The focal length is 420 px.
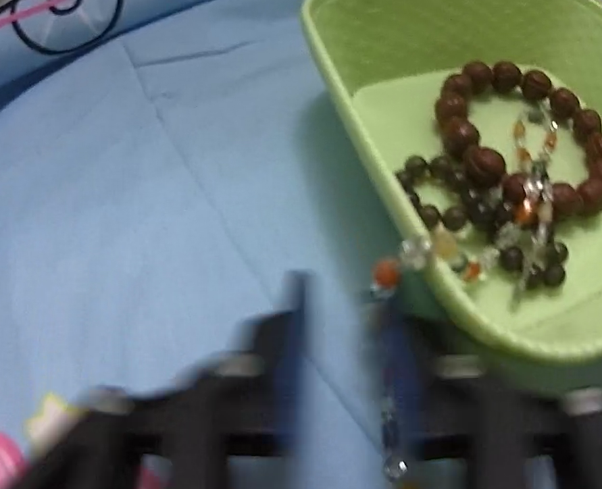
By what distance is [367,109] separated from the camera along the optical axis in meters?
0.180

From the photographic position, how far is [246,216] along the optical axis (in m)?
0.154

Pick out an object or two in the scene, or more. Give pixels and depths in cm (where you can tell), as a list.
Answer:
- clear-and-orange bead necklace (524, 196)
- hanging strand (392, 425)
- blue cartoon-print sheet (102, 182): 16.3 cm
- large brown bead bracelet (534, 81)
- dark green bead bracelet (440, 216)
- green plastic basket (548, 34): 18.3 cm

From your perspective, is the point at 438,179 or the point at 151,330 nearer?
the point at 151,330

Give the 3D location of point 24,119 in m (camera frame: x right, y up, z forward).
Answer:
(-0.150, 0.060, 0.180)

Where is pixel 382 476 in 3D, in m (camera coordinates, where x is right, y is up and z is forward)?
(0.022, -0.070, 0.109)

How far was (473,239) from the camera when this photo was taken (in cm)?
14.0

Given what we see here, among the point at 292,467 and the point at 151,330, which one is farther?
the point at 151,330

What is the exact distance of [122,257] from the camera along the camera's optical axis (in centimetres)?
14.6

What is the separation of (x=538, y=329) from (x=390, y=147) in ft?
0.311

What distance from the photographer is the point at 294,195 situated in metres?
0.159

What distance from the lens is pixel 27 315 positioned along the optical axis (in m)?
0.133

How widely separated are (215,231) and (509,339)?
0.355 feet

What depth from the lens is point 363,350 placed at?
0.422 ft

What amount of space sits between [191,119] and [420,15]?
12.0cm

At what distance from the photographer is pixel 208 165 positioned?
0.167 metres

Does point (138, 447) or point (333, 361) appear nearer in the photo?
point (138, 447)

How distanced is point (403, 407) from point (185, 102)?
0.549 feet
